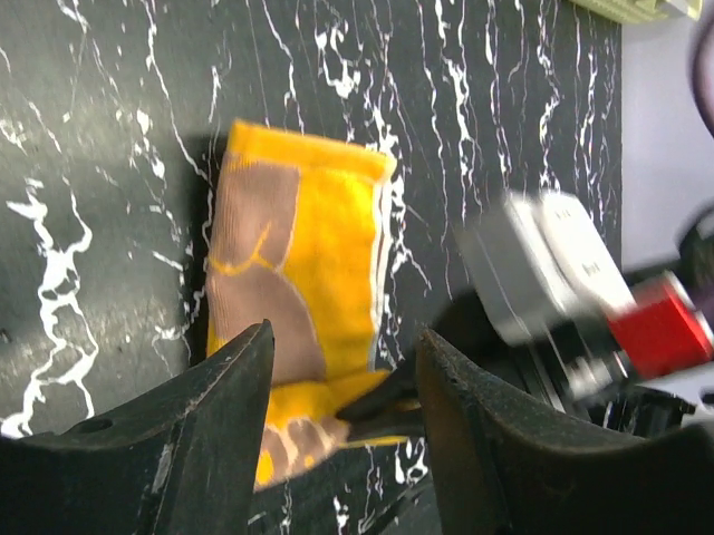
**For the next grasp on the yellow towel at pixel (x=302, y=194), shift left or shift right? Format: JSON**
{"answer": "left"}

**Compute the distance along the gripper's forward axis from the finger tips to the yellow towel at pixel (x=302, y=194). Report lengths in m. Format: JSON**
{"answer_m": 0.125}

